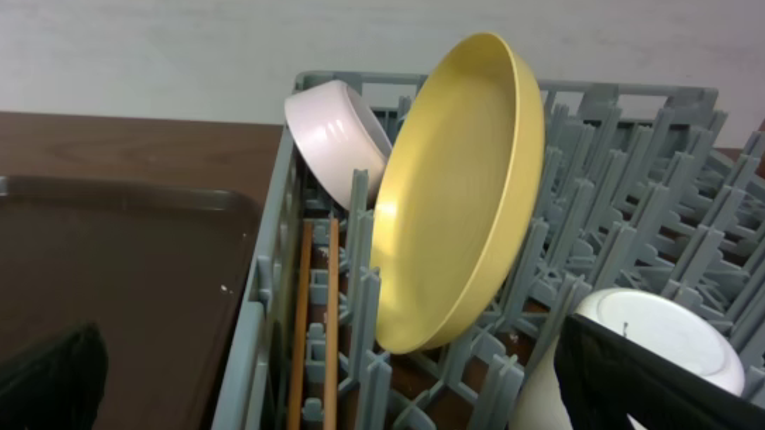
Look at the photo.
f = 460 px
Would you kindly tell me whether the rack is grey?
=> Yes, it is grey.
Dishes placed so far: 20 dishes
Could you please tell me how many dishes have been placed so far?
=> So far, 20 dishes have been placed.
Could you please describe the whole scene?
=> A grey dish rack stands on a brown wooden surface in front of a pale wall, holding a yellow dish, a pale cup, a white rounded item and two thin wooden sticks. A dark brown tray lies to the left of the rack. Dark gripper fingers show at the lower edges of the view.
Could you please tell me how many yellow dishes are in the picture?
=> One yellow dish.
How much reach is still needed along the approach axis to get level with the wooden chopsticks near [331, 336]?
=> 0.152 meters
